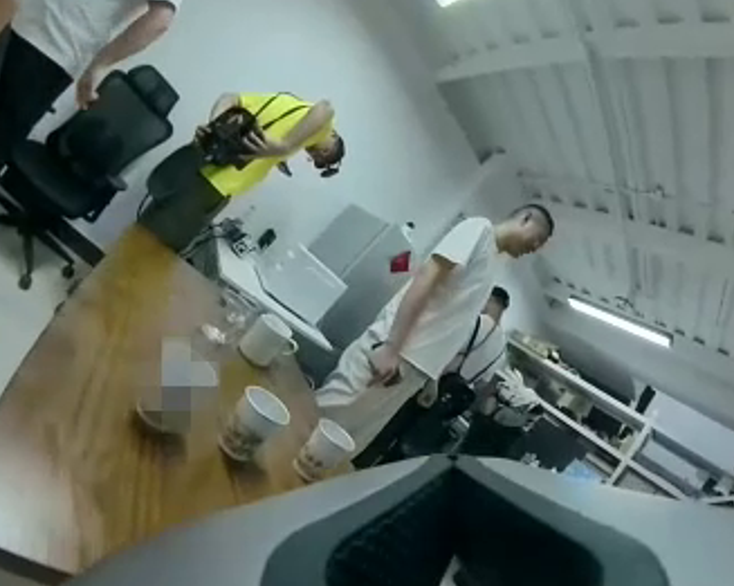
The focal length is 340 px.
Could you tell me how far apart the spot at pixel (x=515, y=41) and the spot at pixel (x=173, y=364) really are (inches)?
97.0 in.
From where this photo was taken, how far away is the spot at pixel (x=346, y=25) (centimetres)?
201.7 cm.
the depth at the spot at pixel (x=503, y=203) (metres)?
2.893 m.
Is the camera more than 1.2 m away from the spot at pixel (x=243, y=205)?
Yes.
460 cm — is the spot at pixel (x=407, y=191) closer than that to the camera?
Yes.
